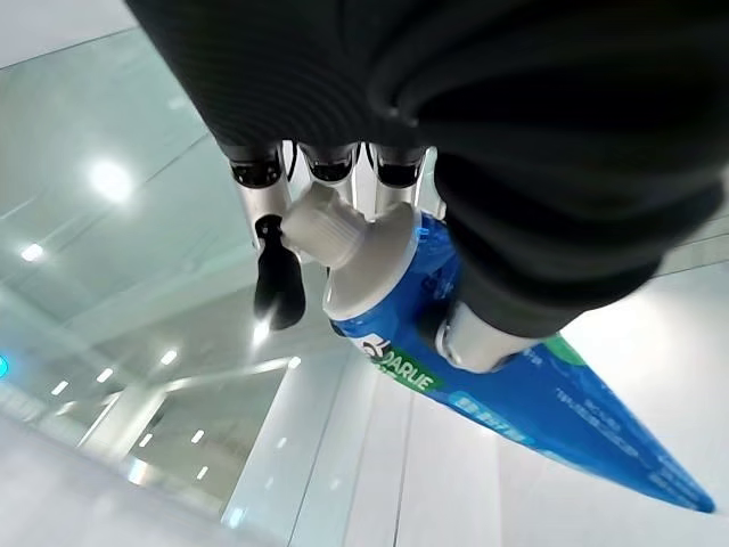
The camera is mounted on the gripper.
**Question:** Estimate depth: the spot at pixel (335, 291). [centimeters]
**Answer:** 12.4

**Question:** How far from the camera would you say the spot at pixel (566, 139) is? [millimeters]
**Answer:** 45

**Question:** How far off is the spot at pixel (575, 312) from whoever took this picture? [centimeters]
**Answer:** 6.9

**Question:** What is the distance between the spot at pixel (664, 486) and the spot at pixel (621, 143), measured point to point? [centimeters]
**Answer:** 16.9

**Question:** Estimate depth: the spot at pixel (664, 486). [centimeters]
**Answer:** 14.7

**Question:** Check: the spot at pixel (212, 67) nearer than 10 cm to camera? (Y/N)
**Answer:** Y

